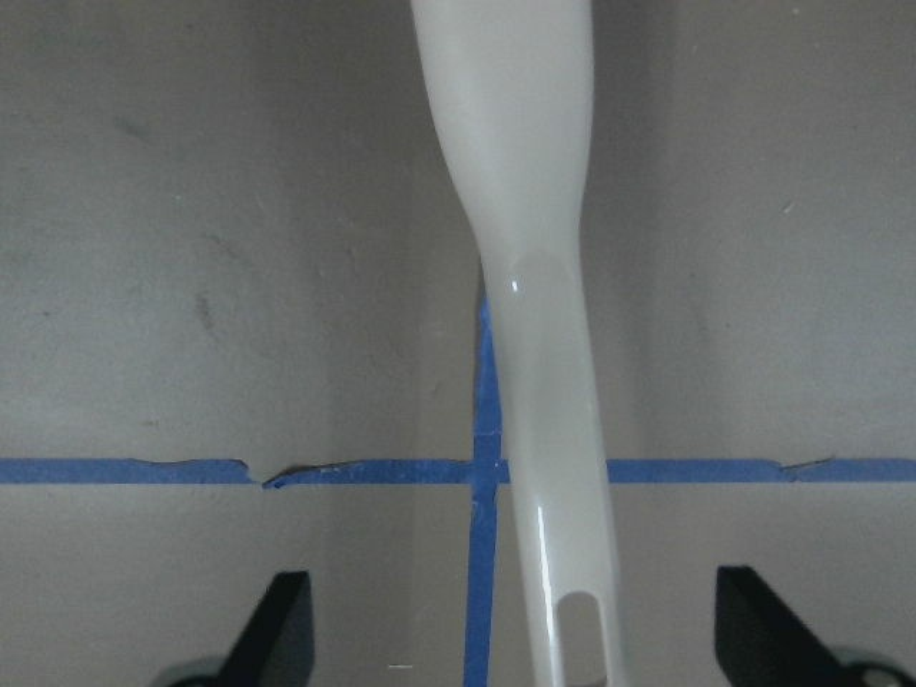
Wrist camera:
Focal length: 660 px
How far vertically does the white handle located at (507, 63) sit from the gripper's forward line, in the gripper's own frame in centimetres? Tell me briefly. Shift 12.2 cm up to line up.
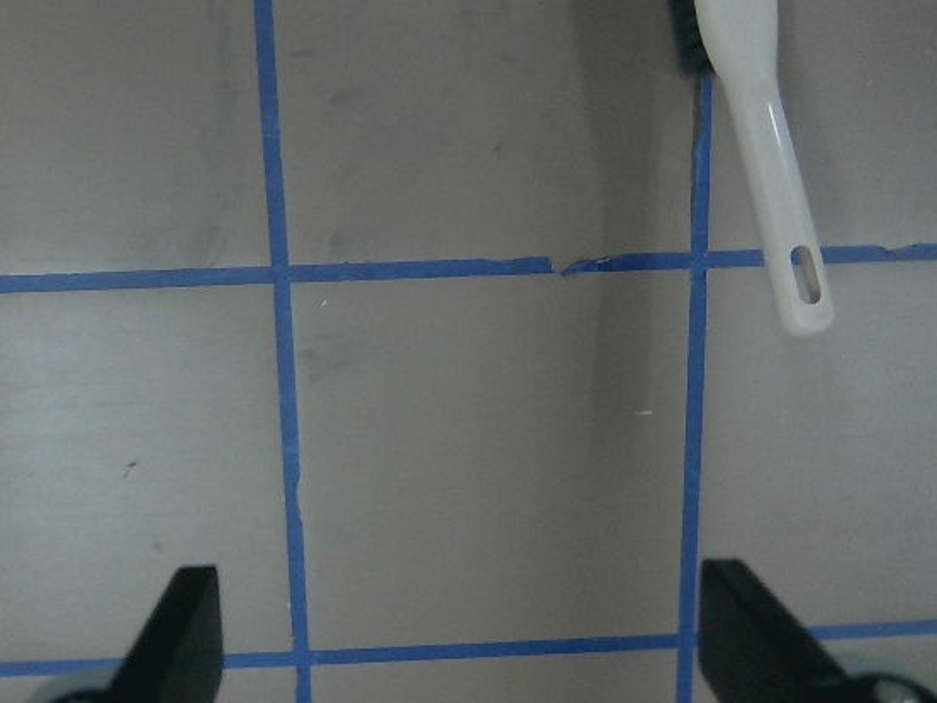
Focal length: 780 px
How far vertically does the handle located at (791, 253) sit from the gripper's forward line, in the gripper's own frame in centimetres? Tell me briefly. Shift 5.8 cm up to line up.
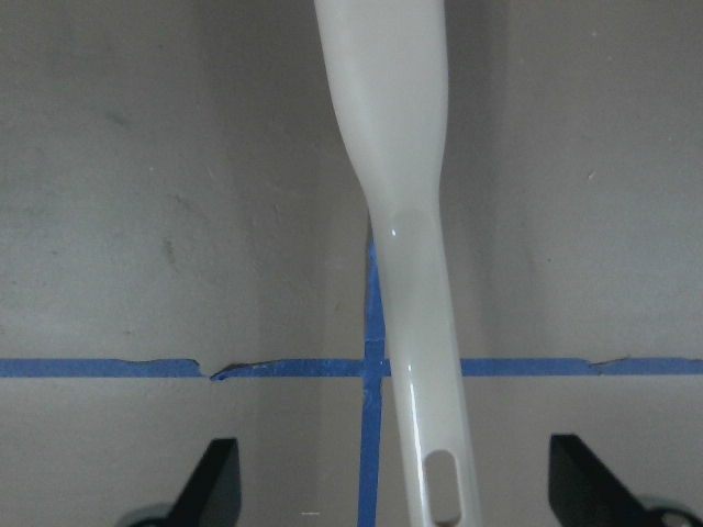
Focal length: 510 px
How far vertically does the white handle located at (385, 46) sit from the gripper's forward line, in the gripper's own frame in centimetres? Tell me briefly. Shift 12.6 cm up to line up.
